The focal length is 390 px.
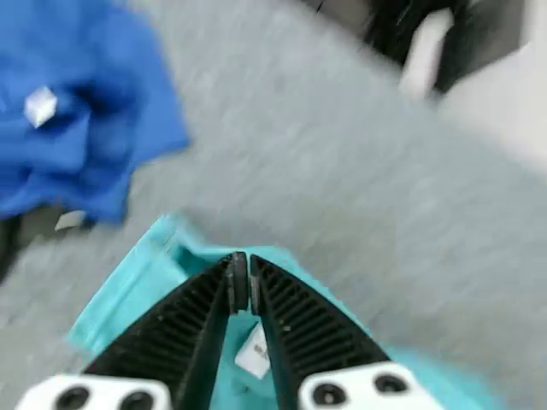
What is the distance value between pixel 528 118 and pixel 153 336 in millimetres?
889

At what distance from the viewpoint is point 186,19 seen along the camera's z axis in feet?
1.16

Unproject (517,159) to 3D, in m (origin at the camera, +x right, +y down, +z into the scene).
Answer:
(0.292, -0.047, 0.447)

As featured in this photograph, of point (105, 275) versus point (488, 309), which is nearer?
point (105, 275)

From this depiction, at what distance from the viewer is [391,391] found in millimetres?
75

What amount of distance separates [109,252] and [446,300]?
0.32 meters

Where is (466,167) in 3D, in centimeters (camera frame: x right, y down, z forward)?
(22.0, -3.5, 42.2)

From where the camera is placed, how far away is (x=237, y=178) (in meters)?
0.34

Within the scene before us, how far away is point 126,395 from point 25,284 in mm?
265

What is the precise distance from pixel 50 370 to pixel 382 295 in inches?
10.98

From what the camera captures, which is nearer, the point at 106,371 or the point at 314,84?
the point at 106,371

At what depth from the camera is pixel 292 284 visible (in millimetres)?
111

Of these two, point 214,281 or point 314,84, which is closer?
point 214,281

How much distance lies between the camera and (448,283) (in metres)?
0.39

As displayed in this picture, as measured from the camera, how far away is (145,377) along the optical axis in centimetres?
7.8

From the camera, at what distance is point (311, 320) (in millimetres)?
96

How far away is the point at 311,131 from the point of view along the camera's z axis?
372 millimetres
